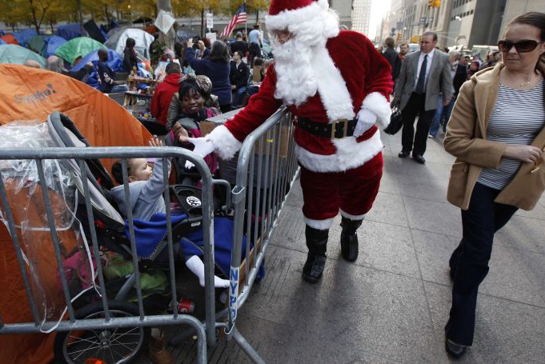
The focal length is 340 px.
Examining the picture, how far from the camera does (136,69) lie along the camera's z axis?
10.5 meters

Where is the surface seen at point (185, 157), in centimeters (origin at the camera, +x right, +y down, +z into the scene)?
(-38, -11, 144)

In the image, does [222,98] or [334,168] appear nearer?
[334,168]

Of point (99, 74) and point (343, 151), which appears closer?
point (343, 151)

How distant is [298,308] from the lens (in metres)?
2.60

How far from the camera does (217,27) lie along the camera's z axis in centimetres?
3850

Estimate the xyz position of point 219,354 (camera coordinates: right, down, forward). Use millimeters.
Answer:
(-339, 1104, 2192)

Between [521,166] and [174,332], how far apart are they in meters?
2.46

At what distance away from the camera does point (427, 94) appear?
5.36 metres

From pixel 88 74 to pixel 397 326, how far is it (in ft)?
32.1

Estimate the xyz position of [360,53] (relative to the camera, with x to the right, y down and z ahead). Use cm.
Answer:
(60, -88, 230)

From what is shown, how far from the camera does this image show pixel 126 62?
10.8 meters

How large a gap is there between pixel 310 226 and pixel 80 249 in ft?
5.42

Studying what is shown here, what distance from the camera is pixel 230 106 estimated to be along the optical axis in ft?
21.5

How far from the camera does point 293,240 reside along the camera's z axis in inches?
137

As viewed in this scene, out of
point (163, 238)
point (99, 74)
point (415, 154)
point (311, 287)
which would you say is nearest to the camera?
point (163, 238)

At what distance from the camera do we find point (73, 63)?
47.0 feet

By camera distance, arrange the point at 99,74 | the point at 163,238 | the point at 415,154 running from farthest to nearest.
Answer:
1. the point at 99,74
2. the point at 415,154
3. the point at 163,238

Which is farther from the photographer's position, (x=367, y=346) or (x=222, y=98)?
(x=222, y=98)

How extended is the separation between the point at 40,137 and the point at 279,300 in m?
2.05

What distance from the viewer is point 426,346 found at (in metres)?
2.31

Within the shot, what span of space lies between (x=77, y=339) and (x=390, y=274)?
242 centimetres

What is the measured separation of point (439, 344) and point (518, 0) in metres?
41.2
